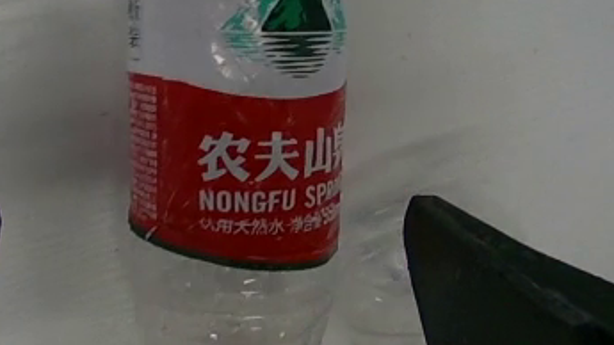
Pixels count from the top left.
the red-labelled bottle located at (x=237, y=136) left/right from fingers (mm; use signs: + is right): 8
approach-axis distance from the jaw tips to the red-labelled bottle located at (x=237, y=136) (mm): 27
